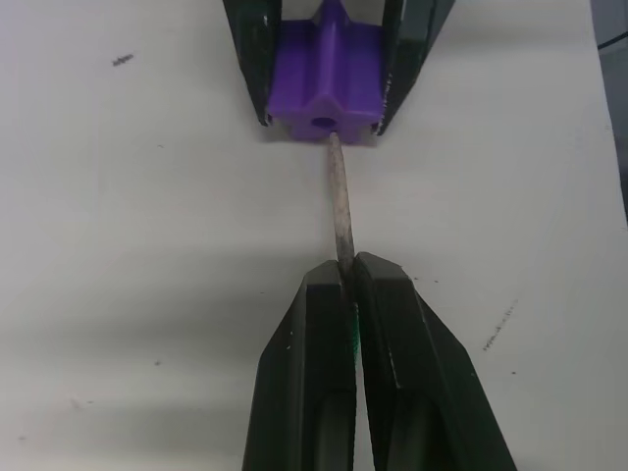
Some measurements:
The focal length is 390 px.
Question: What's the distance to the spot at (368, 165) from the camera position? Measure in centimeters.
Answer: 12.0 cm

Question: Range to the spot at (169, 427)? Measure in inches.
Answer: 4.2 in

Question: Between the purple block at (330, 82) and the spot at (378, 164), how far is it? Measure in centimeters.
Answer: 3.2 cm

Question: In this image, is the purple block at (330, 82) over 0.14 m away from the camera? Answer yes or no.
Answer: No

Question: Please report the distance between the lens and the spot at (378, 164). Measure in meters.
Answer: 0.120 m

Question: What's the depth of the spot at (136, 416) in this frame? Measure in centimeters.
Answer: 10.8 cm

